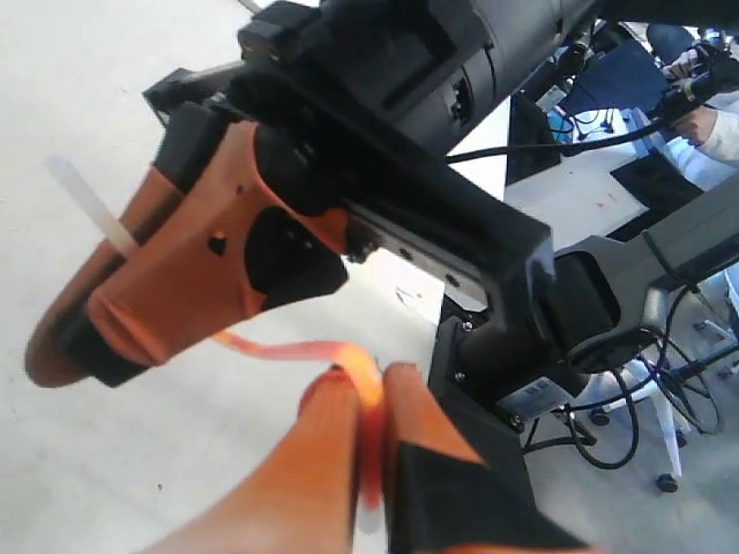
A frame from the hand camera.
does the camera sit more than 8in from pixel 129,137
=> yes
Estimate the distance between the camera and pixel 507,481. [inches] Use a full sentence.
=> In this image, the depth of pixel 507,481 is roughly 17.1in.
Tell me the distance between the camera and pixel 443,206. [inches] Use a full sentence.
=> In camera coordinates, pixel 443,206 has a depth of 5.2in.
What's the depth to pixel 708,89 (inches)? Use a full sentence.
=> The distance between the lens and pixel 708,89 is 37.9in.
What's the distance to pixel 335,176 from the camera position (inches)? Use a full sentence.
=> The depth of pixel 335,176 is 5.7in.
